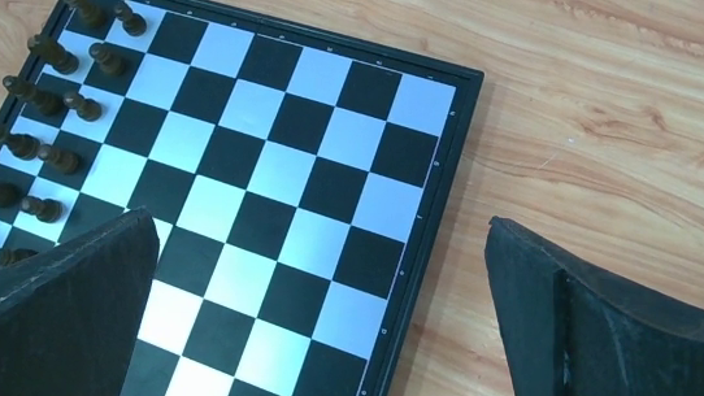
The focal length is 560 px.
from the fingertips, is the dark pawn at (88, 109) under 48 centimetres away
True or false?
True.
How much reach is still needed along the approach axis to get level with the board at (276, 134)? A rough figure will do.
~16 centimetres.
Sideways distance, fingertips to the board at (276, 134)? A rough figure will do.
4 centimetres to the left.
